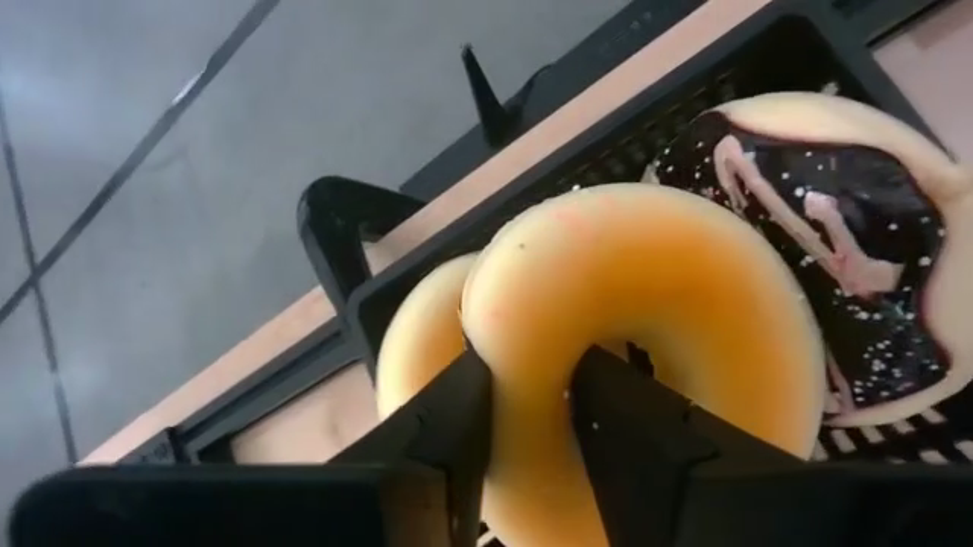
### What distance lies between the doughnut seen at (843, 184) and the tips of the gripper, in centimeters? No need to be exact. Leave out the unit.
7

